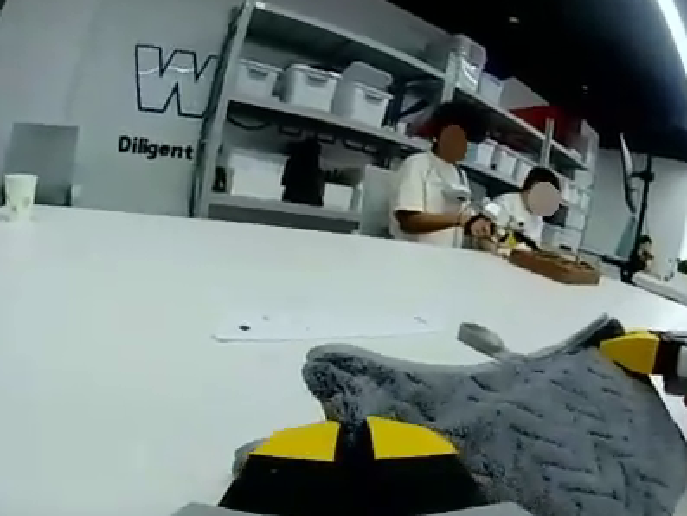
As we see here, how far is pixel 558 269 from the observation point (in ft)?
3.397

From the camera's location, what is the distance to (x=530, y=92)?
379.6 cm

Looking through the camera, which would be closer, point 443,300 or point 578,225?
point 443,300

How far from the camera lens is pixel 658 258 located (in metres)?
3.801

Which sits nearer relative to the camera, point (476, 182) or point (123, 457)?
point (123, 457)

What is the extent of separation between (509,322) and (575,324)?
0.181 metres

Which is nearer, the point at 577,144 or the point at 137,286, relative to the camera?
the point at 137,286

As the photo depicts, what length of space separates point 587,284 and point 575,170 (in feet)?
12.887

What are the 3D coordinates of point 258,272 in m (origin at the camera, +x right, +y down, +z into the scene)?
(-0.123, 0.021, 0.524)

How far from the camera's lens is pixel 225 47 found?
2176 millimetres

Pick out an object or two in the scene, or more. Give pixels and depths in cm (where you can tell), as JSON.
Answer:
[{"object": "white table", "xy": [28, 362]}, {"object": "shelves", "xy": [326, 118], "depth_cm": 202.7}]

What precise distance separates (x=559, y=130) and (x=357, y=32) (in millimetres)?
2986

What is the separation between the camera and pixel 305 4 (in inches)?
92.25

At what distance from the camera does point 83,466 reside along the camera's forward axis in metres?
0.126

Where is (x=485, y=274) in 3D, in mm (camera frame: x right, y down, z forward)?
(358, 41, 877)

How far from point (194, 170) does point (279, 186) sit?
0.640 meters

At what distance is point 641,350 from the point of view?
0.186 metres

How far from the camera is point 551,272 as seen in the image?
105.5cm
